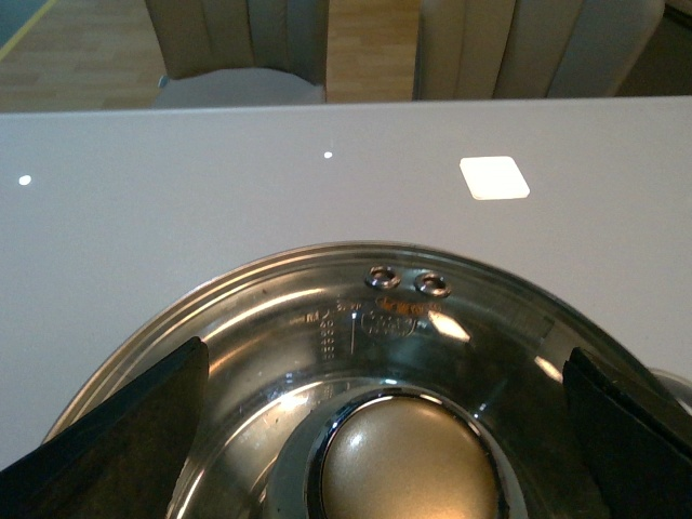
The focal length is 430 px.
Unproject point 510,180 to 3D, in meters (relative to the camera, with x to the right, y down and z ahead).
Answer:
(0.185, -0.096, 0.480)

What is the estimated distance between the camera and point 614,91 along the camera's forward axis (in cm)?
93.3

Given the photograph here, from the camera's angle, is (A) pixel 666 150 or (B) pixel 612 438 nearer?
(B) pixel 612 438

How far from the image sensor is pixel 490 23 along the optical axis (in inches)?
35.66

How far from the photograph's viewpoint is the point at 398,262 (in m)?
0.197

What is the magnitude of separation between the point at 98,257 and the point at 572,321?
15.25 inches

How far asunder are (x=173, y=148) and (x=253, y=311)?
0.393m

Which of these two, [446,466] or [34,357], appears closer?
[446,466]

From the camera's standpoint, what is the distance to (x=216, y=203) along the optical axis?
1.454 ft

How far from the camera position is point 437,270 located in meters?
0.194

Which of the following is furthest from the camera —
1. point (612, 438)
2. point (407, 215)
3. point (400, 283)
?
point (407, 215)

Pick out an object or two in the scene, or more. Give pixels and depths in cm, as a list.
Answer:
- knob [406, 464]: 9.0 cm

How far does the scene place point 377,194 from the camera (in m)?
0.459

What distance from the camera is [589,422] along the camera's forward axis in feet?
0.293

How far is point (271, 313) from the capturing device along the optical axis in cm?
18.6

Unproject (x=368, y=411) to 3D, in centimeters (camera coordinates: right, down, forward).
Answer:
(0.5, 3.3, 9.7)

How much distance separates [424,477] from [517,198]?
0.425 m

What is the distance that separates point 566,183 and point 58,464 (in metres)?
0.522
